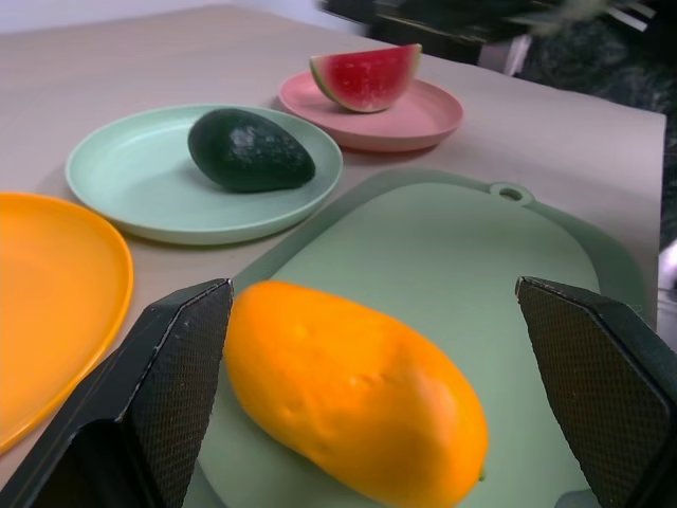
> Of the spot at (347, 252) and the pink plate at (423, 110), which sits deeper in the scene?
pink plate at (423, 110)
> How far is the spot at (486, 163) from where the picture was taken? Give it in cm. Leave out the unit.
37.6
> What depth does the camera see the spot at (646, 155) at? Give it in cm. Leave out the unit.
43.7
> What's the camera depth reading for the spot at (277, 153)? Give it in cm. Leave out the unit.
28.6
